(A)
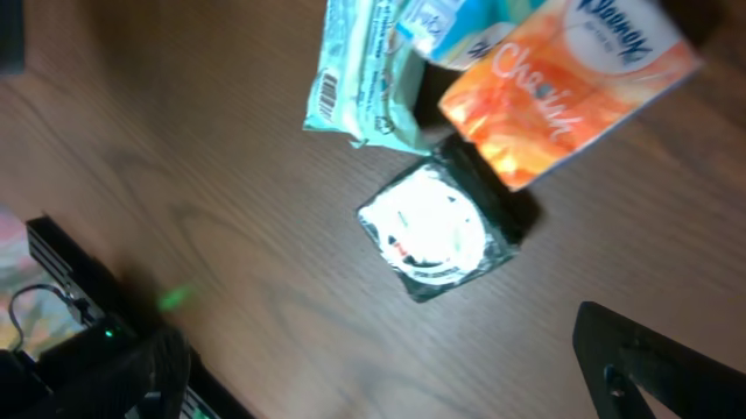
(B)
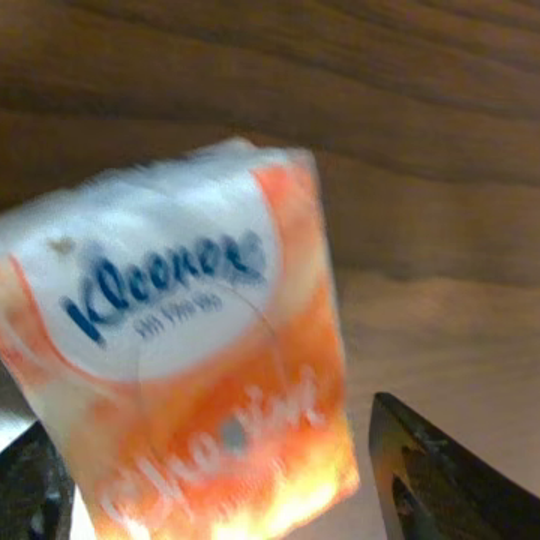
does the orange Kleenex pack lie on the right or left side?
left
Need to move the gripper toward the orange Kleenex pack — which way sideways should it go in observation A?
right
